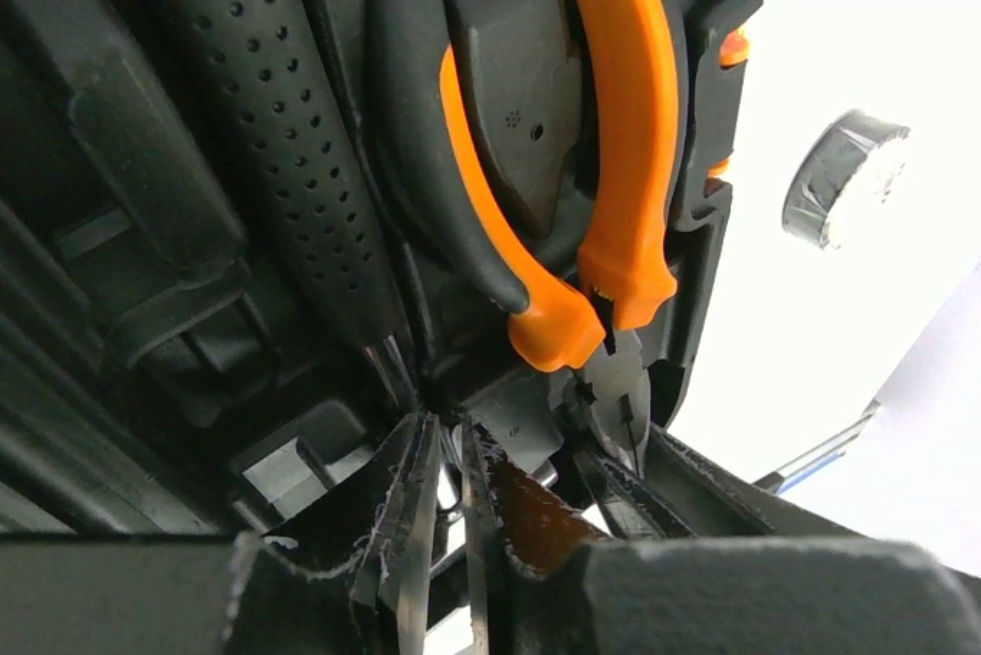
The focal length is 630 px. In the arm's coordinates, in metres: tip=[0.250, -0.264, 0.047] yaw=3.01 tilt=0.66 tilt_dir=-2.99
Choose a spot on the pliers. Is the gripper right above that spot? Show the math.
Pliers: pixel (617, 160)
Where the gripper would land: (400, 392)
Offset right in the picture: about 0.037 m
Offset up in the picture: about 0.060 m
Picture right, in the arm's axes = (cos(yaw), sin(yaw)) = (cos(3.01), sin(3.01)) = (-0.991, 0.131)
Picture up, in the arm's axes = (-sin(yaw), cos(yaw)) = (-0.131, -0.991)
Move = offset right * picture right + offset up * picture up = 0.037 * (-0.991, 0.131) + 0.060 * (-0.131, -0.991) = (-0.045, -0.055) m
New position = tip + move = (0.250, -0.264) + (-0.045, -0.055) = (0.205, -0.319) m
Length of the move = sqrt((-0.045)^2 + (-0.055)^2) = 0.071 m
Lined up (within 0.02 m)? 0.071 >= 0.02, so no
